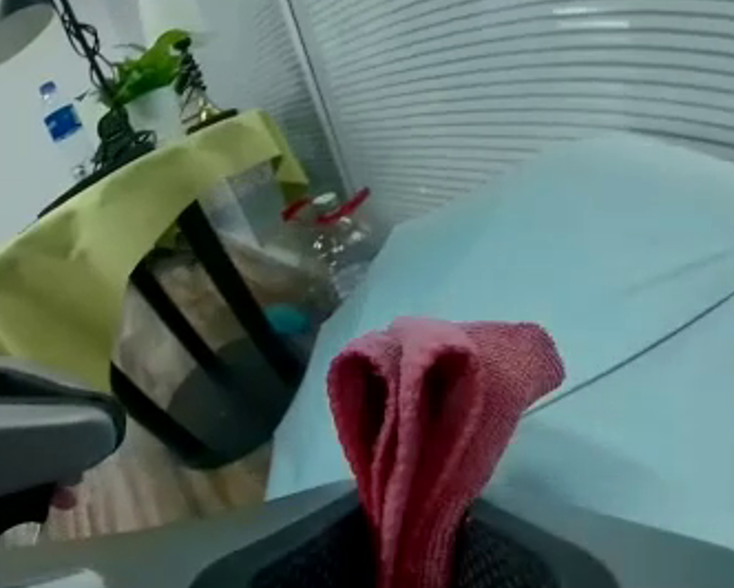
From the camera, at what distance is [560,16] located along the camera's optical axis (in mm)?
350

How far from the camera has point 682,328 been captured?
0.463 ft

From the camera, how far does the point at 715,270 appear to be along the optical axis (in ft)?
0.455

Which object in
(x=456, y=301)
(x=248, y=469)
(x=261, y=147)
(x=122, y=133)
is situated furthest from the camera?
(x=248, y=469)

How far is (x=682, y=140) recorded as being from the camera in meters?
0.320

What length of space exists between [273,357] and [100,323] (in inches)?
26.23

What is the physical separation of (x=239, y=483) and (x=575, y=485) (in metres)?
0.954

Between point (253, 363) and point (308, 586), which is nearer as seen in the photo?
point (308, 586)

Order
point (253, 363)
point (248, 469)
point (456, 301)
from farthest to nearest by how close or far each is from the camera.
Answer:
point (253, 363)
point (248, 469)
point (456, 301)

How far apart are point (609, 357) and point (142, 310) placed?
2.525m

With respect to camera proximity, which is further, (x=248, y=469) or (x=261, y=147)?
(x=248, y=469)

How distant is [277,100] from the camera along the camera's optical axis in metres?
0.965

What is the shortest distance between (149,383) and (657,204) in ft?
5.776

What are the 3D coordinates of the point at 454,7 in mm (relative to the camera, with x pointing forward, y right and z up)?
(452, 131, 484)

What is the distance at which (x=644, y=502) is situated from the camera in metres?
0.115

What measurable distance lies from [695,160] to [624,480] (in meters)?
0.299

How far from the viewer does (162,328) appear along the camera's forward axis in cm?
174.2

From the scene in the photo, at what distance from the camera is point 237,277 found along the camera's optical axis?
91.7 cm

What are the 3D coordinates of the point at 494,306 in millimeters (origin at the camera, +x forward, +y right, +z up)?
(249, 99, -9)

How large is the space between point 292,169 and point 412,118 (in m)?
0.298

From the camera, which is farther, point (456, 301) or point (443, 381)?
point (456, 301)

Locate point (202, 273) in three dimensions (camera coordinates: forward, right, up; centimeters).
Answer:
(217.9, -111.1, 14.4)

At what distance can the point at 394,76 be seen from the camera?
0.631 m
